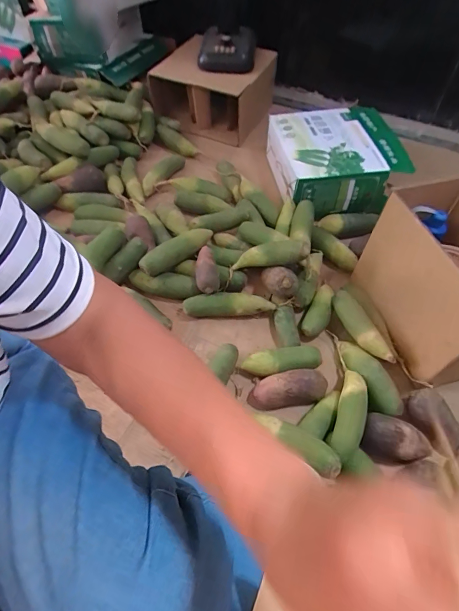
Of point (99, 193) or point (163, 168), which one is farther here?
point (163, 168)

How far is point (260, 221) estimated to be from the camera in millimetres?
969

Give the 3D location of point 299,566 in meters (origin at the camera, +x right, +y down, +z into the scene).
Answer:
(0.028, 0.106, 0.147)

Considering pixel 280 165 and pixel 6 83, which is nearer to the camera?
pixel 280 165

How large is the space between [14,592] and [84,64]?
58.98 inches

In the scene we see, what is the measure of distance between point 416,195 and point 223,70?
2.679 feet

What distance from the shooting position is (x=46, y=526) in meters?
0.239

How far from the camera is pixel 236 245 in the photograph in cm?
96.1

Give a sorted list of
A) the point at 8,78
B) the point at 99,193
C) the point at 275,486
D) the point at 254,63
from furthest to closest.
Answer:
1. the point at 8,78
2. the point at 254,63
3. the point at 99,193
4. the point at 275,486

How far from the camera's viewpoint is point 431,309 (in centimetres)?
78.6

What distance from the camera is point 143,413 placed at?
259mm

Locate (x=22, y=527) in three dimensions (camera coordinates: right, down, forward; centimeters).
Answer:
(-13.7, 14.7, 24.1)

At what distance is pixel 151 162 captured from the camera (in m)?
1.221

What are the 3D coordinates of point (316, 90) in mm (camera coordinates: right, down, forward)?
(347, -860, 1459)

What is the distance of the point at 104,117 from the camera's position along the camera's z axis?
46.93 inches

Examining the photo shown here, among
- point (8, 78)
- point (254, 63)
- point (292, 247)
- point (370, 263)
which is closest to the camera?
point (292, 247)

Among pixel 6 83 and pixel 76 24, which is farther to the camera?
pixel 6 83

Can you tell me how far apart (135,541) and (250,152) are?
126.4cm

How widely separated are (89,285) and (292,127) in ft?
3.355

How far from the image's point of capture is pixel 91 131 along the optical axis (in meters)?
1.128

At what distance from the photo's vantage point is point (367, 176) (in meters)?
0.998

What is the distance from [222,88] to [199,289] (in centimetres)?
73.4

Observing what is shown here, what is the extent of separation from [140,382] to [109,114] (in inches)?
47.17
